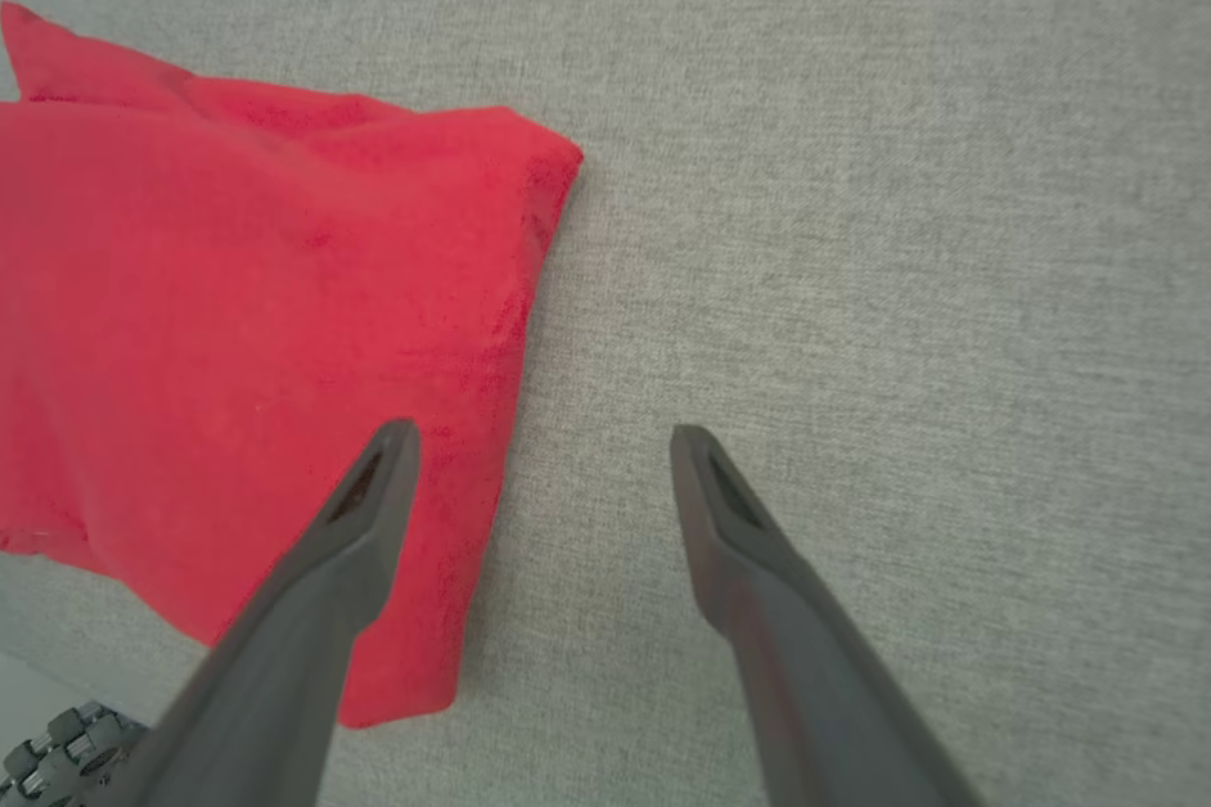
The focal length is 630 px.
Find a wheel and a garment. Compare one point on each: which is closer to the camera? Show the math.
Wheel: at (44, 761), depth ≈ 44.3 cm
Garment: at (212, 319), depth ≈ 17.2 cm
Depths: 17.2 < 44.3
Answer: garment
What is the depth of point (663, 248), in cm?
16.6
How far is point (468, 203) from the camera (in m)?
0.15
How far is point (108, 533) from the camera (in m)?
0.18
